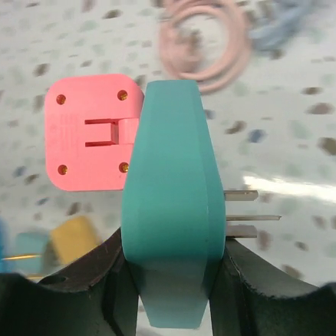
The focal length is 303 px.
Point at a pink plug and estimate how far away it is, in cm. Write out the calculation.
Location: (90, 130)
Endpoints: (94, 75), (94, 190)
Size in pixels = 190 - 75 = 115 px
Real size ≈ 6.3 cm
Depth = focal length · real size / size in pixels = 303 · 6.3 / 115 = 16.6 cm
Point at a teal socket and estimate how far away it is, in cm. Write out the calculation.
Location: (171, 169)
Endpoints: (122, 204), (225, 204)
Size in pixels = 225 - 122 = 103 px
Real size ≈ 3.2 cm
Depth = focal length · real size / size in pixels = 303 · 3.2 / 103 = 9.4 cm
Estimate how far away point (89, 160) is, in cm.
16.7
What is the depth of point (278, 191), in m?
0.30
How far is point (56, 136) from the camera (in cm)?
16.9
